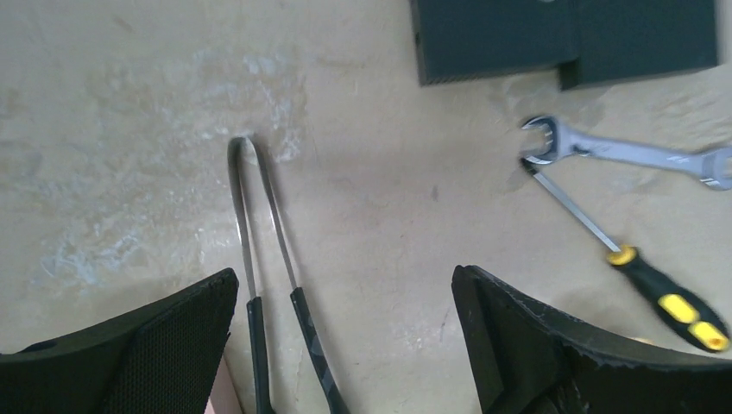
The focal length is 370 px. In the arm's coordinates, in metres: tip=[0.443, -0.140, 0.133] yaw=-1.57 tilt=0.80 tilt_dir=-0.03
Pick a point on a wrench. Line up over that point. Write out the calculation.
Wrench: pixel (705, 164)
Spot straight below the gripper: (352, 237)
Error right in the picture: about 0.260 m
Error up in the picture: about 0.054 m
Picture right, in the arm's axes = (cos(yaw), sin(yaw)) = (cos(-1.57), sin(-1.57)) = (0.001, -1.000)
Picture up, in the arm's axes = (-sin(yaw), cos(yaw)) = (1.000, 0.001)
Move = error right * picture right + error up * picture up = 0.260 * (0.001, -1.000) + 0.054 * (1.000, 0.001) = (0.054, -0.260) m
Target = tip + move = (0.443, -0.140) + (0.054, -0.260) = (0.497, -0.400) m
Length of the move = sqrt(0.054^2 + (-0.260)^2) = 0.266 m
Lined up already (within 0.02 m)? 0.266 >= 0.02, so no
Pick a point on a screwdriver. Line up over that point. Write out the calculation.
Screwdriver: pixel (687, 315)
Spot straight below the gripper: (352, 237)
Error right in the picture: about 0.233 m
Error up in the picture: about -0.053 m
Picture right, in the arm's axes = (cos(yaw), sin(yaw)) = (cos(-1.57), sin(-1.57)) = (0.001, -1.000)
Picture up, in the arm's axes = (-sin(yaw), cos(yaw)) = (1.000, 0.001)
Move = error right * picture right + error up * picture up = 0.233 * (0.001, -1.000) + (-0.053) * (1.000, 0.001) = (-0.053, -0.233) m
Target = tip + move = (0.443, -0.140) + (-0.053, -0.233) = (0.390, -0.373) m
Length of the move = sqrt((-0.053)^2 + (-0.233)^2) = 0.239 m
Lined up already (within 0.02 m)? 0.239 >= 0.02, so no
